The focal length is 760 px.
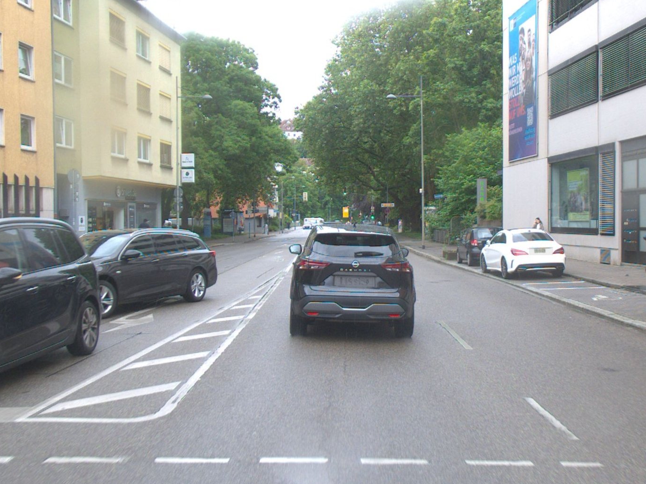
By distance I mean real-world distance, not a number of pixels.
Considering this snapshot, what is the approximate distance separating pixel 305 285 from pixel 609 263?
733 inches

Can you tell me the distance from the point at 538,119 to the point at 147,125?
2300 cm

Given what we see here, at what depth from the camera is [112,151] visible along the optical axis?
1595 inches

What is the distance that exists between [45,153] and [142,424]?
30.7 meters

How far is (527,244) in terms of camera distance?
21.8 metres

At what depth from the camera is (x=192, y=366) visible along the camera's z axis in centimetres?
945

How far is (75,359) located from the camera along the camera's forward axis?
929 cm

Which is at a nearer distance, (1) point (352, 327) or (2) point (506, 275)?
(1) point (352, 327)

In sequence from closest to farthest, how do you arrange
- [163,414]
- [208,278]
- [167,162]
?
[163,414], [208,278], [167,162]

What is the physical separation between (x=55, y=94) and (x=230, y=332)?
1083 inches

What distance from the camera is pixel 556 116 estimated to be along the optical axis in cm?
3075

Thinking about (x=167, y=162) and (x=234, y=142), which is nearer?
(x=167, y=162)

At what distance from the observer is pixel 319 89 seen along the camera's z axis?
233 feet

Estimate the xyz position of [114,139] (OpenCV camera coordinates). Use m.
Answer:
(-10.97, -5.18, 40.75)

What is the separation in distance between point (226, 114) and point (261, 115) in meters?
4.54

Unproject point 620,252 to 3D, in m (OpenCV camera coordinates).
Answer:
(10.11, 0.35, 25.35)

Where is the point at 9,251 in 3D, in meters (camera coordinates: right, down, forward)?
(-3.17, 0.09, 7.92)

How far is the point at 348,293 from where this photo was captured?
1013 cm

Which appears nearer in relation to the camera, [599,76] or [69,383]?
[69,383]

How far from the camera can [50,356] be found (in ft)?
27.9

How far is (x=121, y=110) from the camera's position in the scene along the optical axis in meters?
41.2

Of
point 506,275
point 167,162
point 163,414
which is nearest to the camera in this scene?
point 163,414

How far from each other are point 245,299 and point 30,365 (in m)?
9.01
